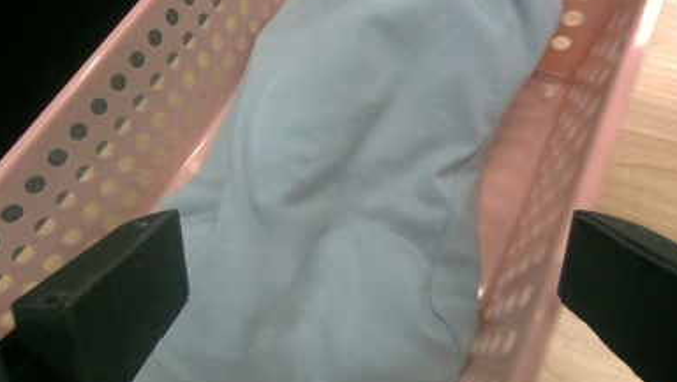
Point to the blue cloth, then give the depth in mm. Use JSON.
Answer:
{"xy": [355, 205], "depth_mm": 190}

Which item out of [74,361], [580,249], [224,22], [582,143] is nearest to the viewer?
[74,361]

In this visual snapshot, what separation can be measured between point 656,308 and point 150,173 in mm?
228

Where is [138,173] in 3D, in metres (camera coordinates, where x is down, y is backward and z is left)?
(-0.010, -0.214, 0.112)

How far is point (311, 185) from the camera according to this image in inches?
6.77

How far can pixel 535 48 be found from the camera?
0.616ft

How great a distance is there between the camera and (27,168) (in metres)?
0.16

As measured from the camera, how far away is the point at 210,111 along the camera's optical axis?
0.805 ft

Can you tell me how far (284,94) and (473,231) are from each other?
113mm

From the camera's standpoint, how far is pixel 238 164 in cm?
16.9

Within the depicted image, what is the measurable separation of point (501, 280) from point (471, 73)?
0.10 m

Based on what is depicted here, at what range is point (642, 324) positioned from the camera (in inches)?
2.56

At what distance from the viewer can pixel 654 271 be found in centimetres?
6.2

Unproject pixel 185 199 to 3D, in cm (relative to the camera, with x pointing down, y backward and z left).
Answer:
(0.5, -21.1, 8.4)

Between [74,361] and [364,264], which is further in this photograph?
[364,264]

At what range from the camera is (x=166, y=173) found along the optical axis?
232mm

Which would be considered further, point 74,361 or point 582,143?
point 582,143
